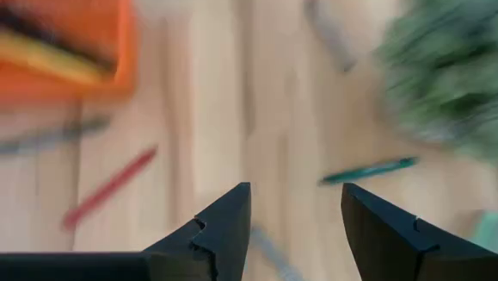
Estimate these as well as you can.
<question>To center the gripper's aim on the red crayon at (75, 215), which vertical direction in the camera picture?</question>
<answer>down</answer>
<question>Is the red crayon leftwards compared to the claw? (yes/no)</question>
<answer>Yes.</answer>
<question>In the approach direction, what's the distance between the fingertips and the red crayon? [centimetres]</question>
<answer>8.9</answer>
